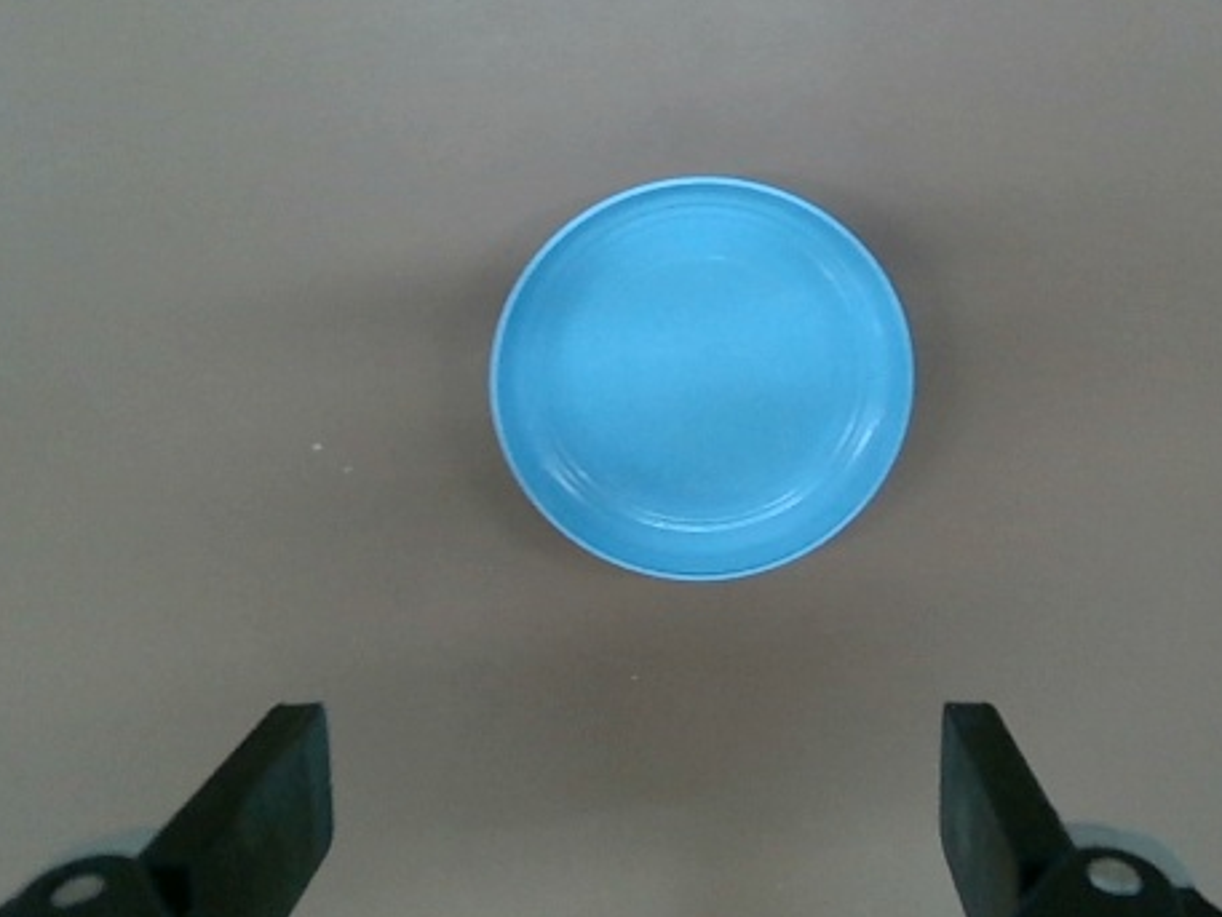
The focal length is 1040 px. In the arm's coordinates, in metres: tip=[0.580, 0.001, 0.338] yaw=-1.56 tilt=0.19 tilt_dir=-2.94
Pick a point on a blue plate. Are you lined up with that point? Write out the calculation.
Blue plate: pixel (704, 364)
Where the gripper would land: (654, 276)
Gap right in the image ≈ 0.023 m
Gap up in the image ≈ -0.044 m
Image right, in the arm's axes = (cos(yaw), sin(yaw)) = (cos(-1.56), sin(-1.56)) = (0.011, -1.000)
Image up, in the arm's axes = (-sin(yaw), cos(yaw)) = (1.000, 0.011)
Move = gap right × image right + gap up × image up = 0.023 × (0.011, -1.000) + (-0.044) × (1.000, 0.011) = (-0.044, -0.023) m
Goal = tip + move = (0.580, 0.001) + (-0.044, -0.023) = (0.536, -0.022) m
Length of the move = √((-0.044)² + (-0.023)²) = 0.050 m
Lined up (within 0.02 m)? 0.050 ≥ 0.02, so no
